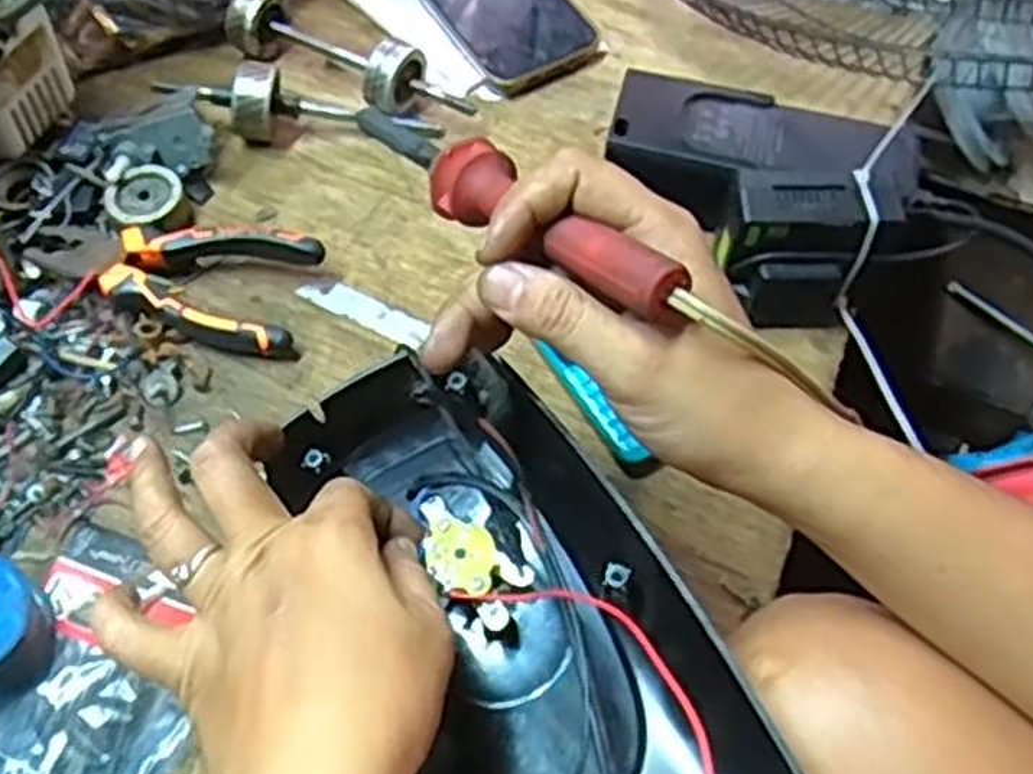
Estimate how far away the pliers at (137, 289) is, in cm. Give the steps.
Edge pixels: (46, 227), (316, 266)
True size across the view ≈ 14.5 cm
Size in pixels = √((316 − 46)² + (266 − 227)²) = 273 px
Focal length ≈ 1020 px
Distance from the camera = focal length × true size / size in pixels = 1020 × 14.5 / 273 = 54.2 cm
